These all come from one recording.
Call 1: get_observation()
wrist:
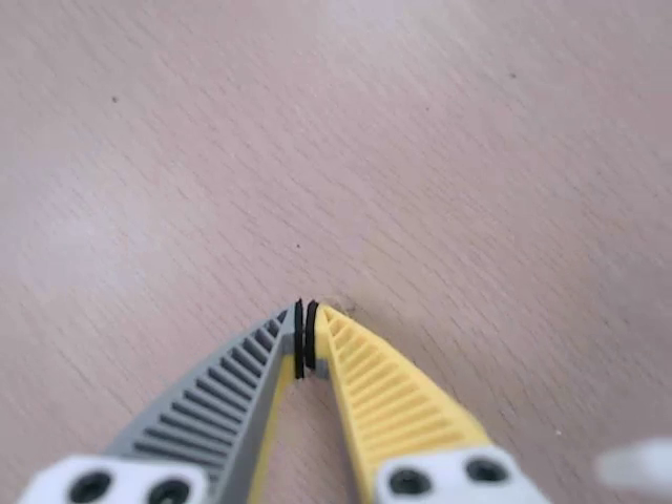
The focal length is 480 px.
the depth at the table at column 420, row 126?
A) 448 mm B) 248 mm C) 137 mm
C
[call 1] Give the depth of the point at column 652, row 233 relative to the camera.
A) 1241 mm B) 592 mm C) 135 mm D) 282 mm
C
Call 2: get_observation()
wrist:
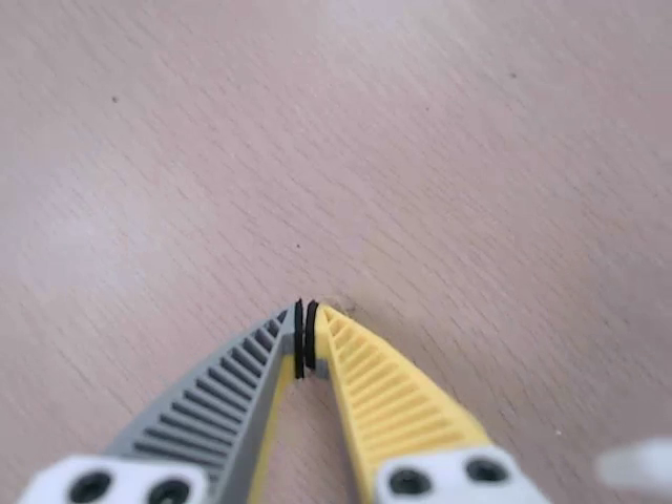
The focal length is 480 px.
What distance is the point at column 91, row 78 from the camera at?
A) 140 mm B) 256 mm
A
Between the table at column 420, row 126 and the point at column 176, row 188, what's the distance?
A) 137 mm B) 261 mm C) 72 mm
C
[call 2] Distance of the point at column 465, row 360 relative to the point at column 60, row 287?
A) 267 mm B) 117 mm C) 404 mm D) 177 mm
B
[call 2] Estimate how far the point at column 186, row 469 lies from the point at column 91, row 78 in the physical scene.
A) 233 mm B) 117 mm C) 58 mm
B
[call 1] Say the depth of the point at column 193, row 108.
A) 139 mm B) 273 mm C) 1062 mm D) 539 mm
A
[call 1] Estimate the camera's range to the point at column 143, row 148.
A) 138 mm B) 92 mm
A
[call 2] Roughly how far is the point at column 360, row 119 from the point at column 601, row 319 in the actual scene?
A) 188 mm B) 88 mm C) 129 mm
B
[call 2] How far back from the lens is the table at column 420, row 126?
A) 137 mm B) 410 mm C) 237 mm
A
